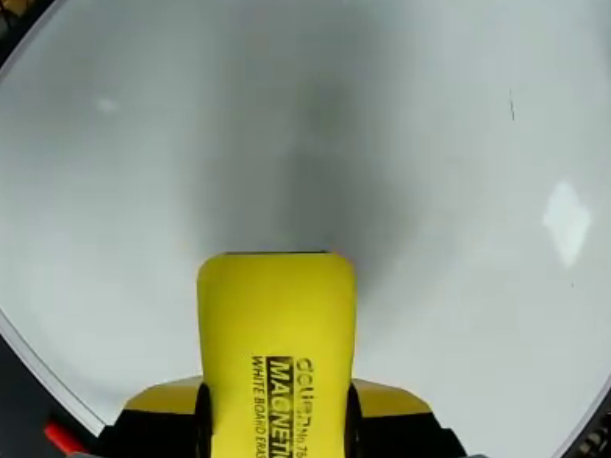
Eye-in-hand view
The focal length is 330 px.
Input: What's the depth to point <261, 118>? Give it in inches.
Output: ~6.5 in
Input: Would you say point <135, 388> sits under 8.8 in away from the camera? (Y/N)
Output: Y
Input: Point <82, 22> is less than 3 in from camera, true? (Y/N)
Output: N
Input: Next, the distance between point <224, 116> and point <446, 86>. Give it in inches.
Output: ~5.1 in
Input: For this image, determine the depth of point <246, 32>. Give it in inches.
Output: ~6.5 in
Input: Where along the depth axis is point <446, 86>, counting from the camera? Give it in inches.
Output: ~6.8 in
